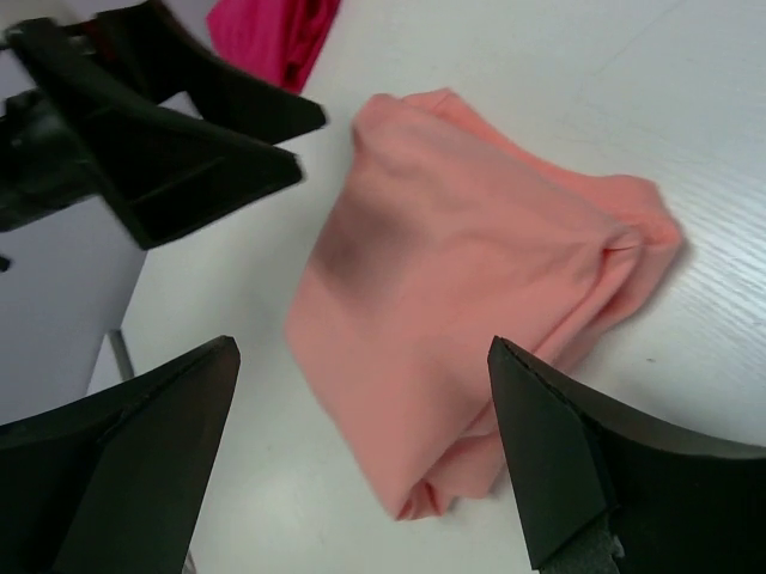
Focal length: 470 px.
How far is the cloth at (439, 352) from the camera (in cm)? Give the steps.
True size ≈ 22.9 cm
Edges: (376, 493), (529, 154)
Apparent size = sqrt((529 - 376)^2 + (493 - 154)^2) = 372 px
Distance from the camera = focal length * true size / apparent size = 470 * 22.9 / 372 = 28.9 cm
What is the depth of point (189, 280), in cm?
62.2
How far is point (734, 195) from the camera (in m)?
0.214
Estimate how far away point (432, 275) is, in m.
0.286
